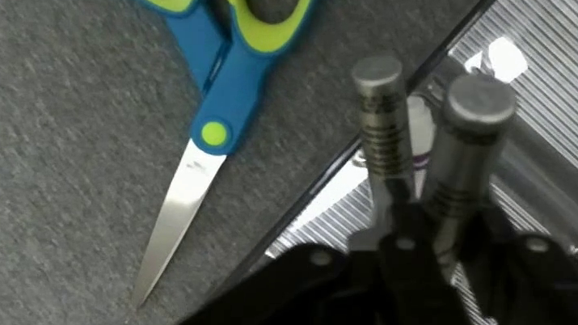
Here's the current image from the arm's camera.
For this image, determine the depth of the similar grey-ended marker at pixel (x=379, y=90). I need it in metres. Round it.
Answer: 0.16 metres.
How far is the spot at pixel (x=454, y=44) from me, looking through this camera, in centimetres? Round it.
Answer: 24 centimetres.
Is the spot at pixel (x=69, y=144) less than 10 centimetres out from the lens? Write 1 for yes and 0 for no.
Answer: 0
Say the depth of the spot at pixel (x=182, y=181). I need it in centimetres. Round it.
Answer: 27 centimetres.
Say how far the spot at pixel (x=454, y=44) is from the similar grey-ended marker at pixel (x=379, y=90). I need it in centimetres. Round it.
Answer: 10 centimetres.
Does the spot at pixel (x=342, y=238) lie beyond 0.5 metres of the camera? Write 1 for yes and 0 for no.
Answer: 0
